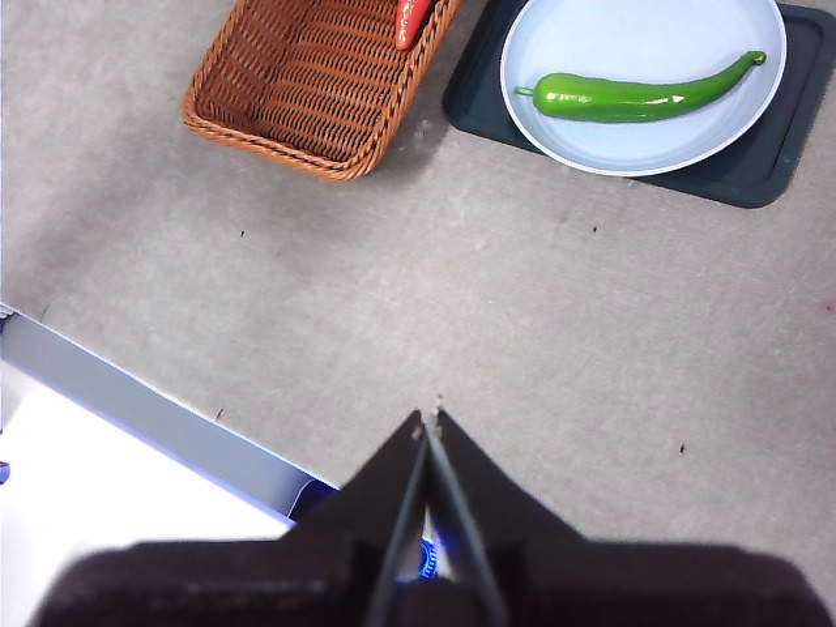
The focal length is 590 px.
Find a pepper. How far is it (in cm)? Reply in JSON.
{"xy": [639, 97], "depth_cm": 42.8}
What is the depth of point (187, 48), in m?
0.60
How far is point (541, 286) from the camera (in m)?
0.44
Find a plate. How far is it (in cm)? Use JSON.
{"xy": [574, 137], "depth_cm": 45.7}
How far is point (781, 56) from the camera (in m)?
0.41
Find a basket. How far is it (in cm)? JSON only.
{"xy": [314, 77], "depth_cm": 53.1}
